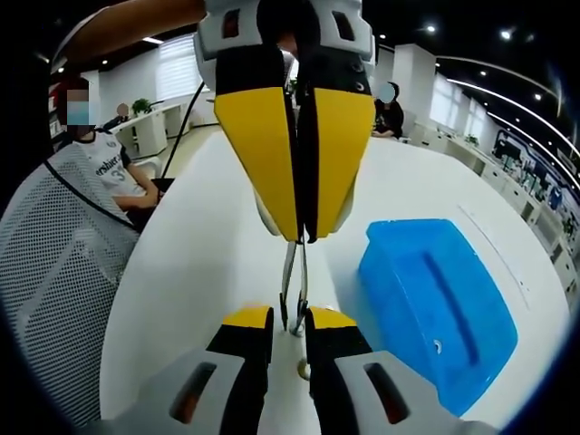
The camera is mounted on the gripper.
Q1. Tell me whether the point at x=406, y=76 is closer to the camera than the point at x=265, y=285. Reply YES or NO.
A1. NO.

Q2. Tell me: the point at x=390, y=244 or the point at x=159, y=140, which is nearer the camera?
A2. The point at x=390, y=244 is nearer the lens.

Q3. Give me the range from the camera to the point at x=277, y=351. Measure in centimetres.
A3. Estimated at 11.4 cm.

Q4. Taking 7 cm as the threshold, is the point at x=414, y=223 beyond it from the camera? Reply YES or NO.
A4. YES.

